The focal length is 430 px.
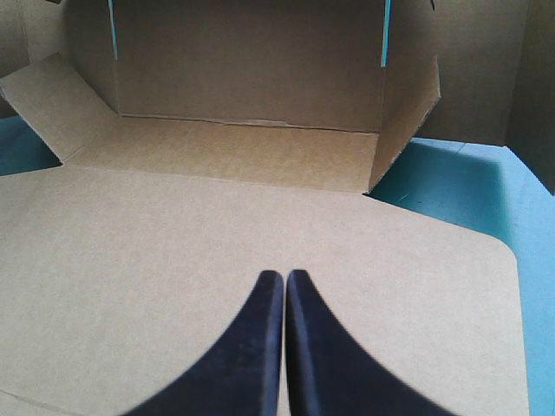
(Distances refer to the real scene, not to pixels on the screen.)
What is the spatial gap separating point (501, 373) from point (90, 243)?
30.0cm

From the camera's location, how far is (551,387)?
0.239 meters

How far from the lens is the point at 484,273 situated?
290mm

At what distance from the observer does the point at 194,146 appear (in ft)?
1.374

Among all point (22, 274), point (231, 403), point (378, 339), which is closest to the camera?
point (231, 403)

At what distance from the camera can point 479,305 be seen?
27.4 cm

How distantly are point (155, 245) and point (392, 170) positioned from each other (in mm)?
205

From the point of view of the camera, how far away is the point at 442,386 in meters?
0.242

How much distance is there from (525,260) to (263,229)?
7.28 inches

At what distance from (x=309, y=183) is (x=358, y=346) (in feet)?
0.935

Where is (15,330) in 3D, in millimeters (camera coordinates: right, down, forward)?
(-178, 98, 296)

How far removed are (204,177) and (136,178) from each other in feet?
0.209

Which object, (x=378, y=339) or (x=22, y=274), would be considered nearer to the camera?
(x=378, y=339)

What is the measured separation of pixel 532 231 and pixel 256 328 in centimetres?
29.1

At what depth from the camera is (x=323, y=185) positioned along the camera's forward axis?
1.183 ft

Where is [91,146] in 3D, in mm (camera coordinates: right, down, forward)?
(-188, -43, 439)

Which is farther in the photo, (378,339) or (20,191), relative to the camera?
(20,191)

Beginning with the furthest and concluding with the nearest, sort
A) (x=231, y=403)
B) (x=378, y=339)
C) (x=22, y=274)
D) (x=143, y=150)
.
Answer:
1. (x=143, y=150)
2. (x=22, y=274)
3. (x=378, y=339)
4. (x=231, y=403)

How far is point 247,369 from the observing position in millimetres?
72

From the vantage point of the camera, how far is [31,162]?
42.6cm

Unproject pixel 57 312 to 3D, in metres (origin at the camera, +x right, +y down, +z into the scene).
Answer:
(-0.153, 0.087, 0.303)

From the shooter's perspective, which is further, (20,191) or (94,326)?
(20,191)

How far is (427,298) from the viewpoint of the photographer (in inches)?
11.03
